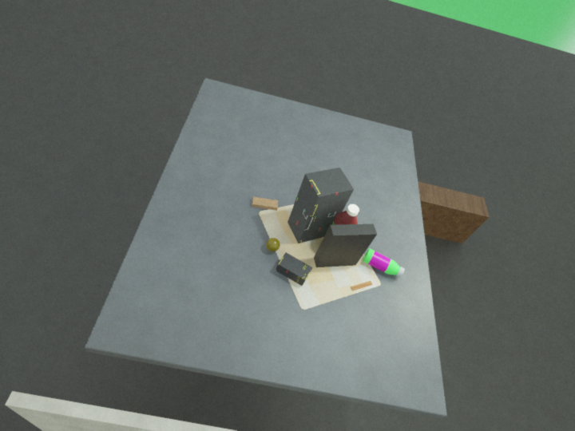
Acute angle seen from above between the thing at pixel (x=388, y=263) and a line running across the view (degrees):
25 degrees
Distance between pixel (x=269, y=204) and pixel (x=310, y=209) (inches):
8 inches
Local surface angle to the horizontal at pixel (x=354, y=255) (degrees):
90 degrees
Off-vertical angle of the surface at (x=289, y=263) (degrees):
90 degrees
